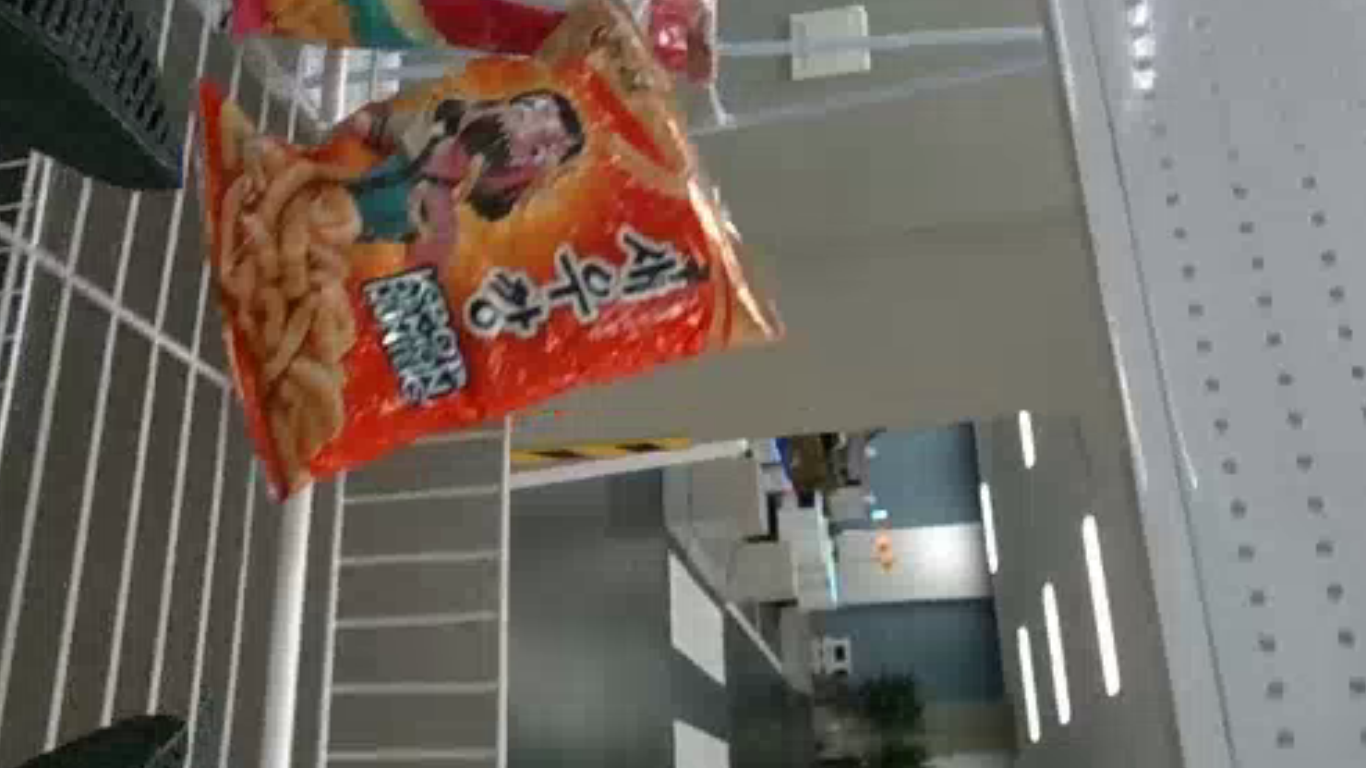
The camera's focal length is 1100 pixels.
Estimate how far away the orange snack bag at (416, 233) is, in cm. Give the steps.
Actual span: about 20.0 cm
Edge pixels: (219, 297), (691, 145)
Apparent span = sqrt((691 - 219)^2 + (297 - 145)^2) = 496 px
Depth = focal length * actual span / apparent span = 1100 * 20.0 / 496 = 44.4 cm
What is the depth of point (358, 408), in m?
0.427
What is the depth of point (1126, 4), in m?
0.463
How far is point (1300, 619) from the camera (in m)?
0.374
